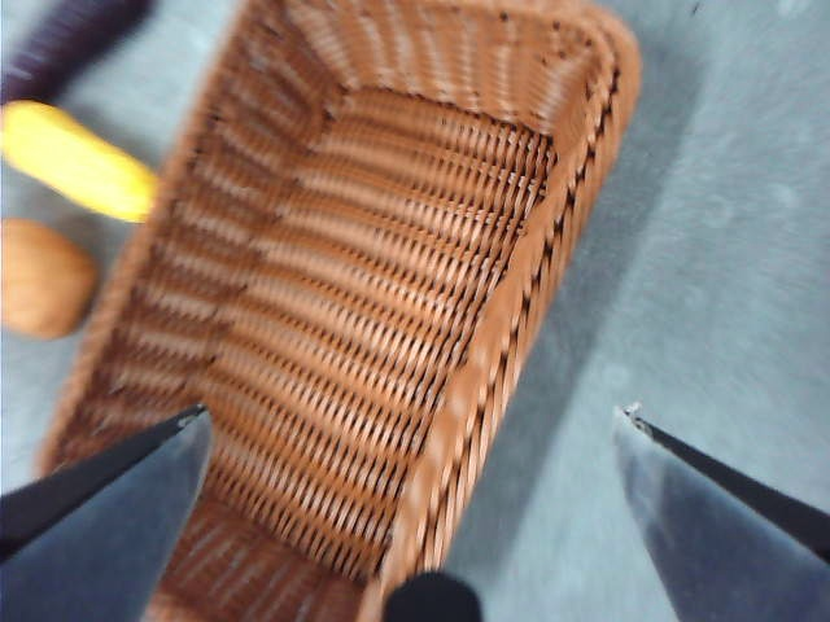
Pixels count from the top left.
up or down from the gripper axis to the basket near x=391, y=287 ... down
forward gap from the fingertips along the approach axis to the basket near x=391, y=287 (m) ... 0.153
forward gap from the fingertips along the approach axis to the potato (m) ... 0.185
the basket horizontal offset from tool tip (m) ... 0.016 left
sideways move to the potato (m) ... 0.206 left
